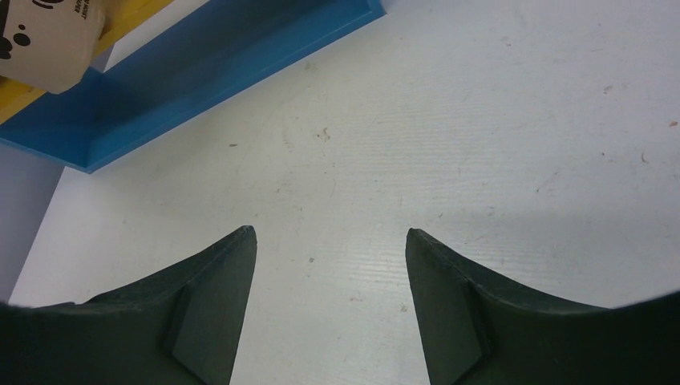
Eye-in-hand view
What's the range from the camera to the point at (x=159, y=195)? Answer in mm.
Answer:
451 mm
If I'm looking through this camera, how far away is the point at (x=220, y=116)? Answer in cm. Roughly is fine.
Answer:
45 cm
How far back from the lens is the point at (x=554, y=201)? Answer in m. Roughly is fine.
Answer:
0.24 m
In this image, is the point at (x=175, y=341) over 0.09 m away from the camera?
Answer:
no
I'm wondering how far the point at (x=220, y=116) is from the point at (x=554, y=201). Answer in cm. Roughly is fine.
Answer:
38 cm
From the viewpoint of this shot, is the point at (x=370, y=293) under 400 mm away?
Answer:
yes
